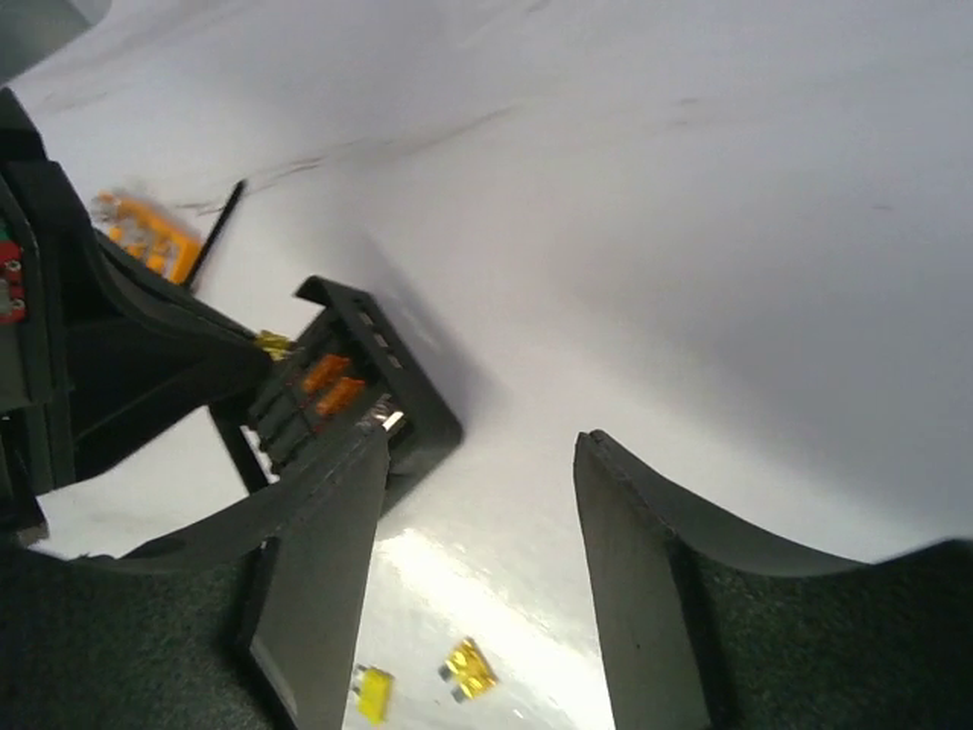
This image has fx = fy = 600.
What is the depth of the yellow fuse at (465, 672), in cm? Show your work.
True size ≈ 1.9 cm
Opposite edges: (453, 651), (480, 695)
Size in pixels = √((480 − 453)² + (695 − 651)²) = 52 px
Depth = focal length × true size ÷ size in pixels = 600 × 1.9 ÷ 52 = 21.9 cm
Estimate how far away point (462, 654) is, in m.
0.23
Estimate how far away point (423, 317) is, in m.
0.26
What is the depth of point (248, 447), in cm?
27.3
